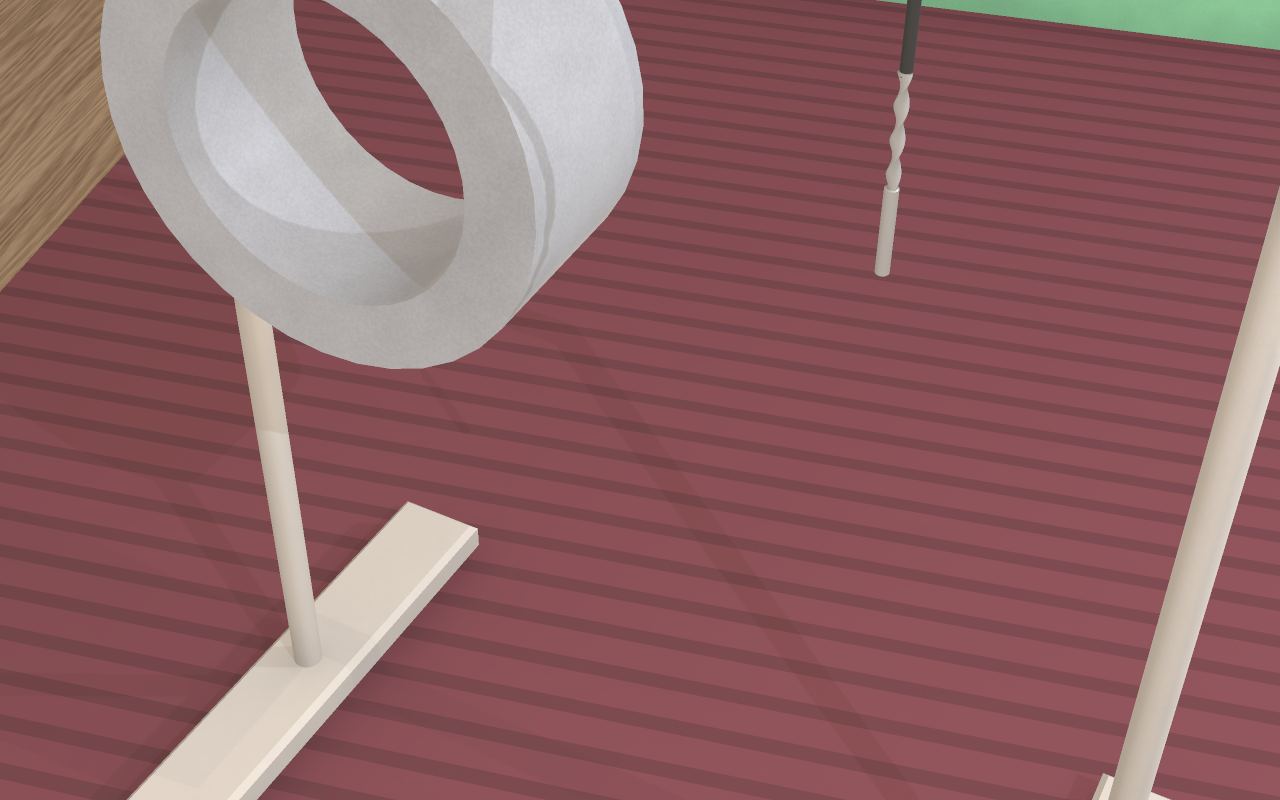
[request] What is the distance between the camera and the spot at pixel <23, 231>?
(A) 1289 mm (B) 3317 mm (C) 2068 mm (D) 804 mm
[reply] C
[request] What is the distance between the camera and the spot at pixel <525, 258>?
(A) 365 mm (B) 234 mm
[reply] A
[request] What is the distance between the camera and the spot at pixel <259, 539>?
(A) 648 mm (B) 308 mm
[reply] A
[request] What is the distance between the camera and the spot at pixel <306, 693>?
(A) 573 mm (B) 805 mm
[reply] A
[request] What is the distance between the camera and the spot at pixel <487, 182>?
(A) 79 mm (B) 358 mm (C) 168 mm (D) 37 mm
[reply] B
